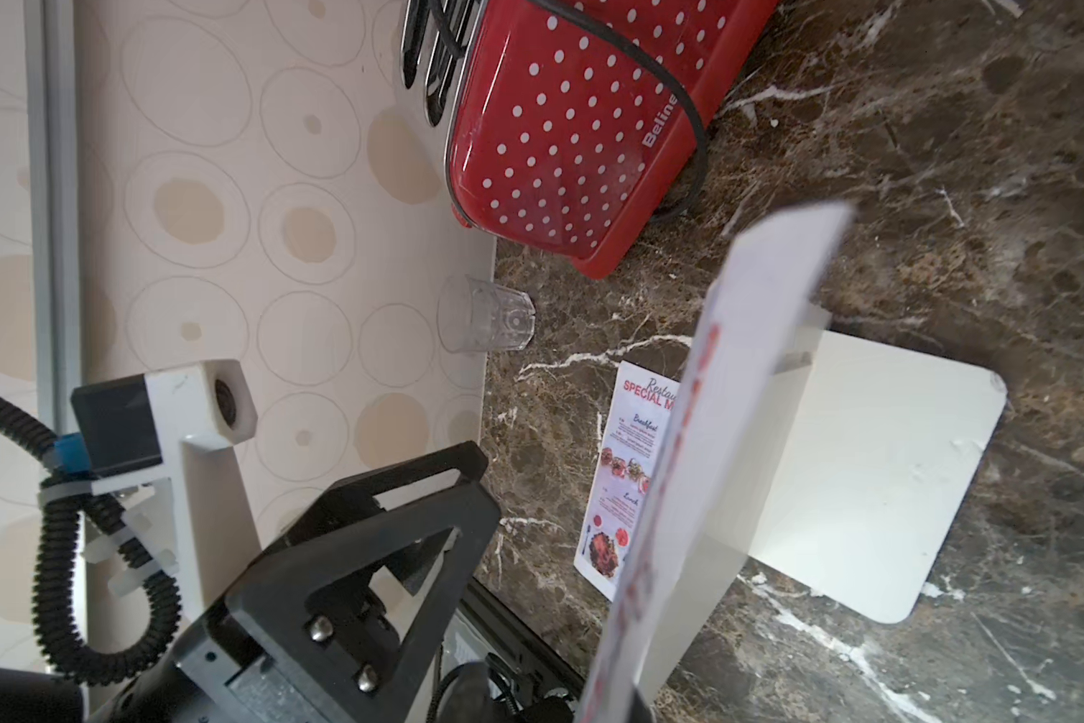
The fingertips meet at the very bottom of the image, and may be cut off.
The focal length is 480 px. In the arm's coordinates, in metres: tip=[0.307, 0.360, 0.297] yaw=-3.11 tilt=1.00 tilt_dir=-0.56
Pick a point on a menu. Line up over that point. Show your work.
Menu: at (642, 395)
Going straight down, the gripper lands at: (949, 519)
Error right in the image ≈ -0.217 m
Error up in the image ≈ 0.071 m
Image right, in the arm's axes = (cos(yaw), sin(yaw)) = (cos(-3.11), sin(-3.11)) = (-1.000, -0.032)
Image up, in the arm's axes = (-sin(yaw), cos(yaw)) = (0.032, -1.000)
Move = error right × image right + error up × image up = -0.217 × (-1.000, -0.032) + 0.071 × (0.032, -1.000) = (0.219, -0.064) m
New position = tip + move = (0.307, 0.360) + (0.219, -0.064) = (0.526, 0.296) m
Length of the move = √(0.219² + (-0.064)²) = 0.228 m
Already lined up (within 0.02 m)? 0.228 ≥ 0.02, so no
